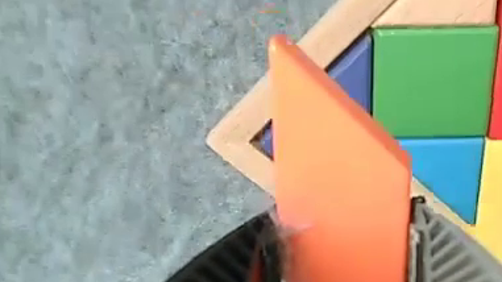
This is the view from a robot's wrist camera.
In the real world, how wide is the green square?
3.5 centimeters
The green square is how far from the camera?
17.4 centimeters
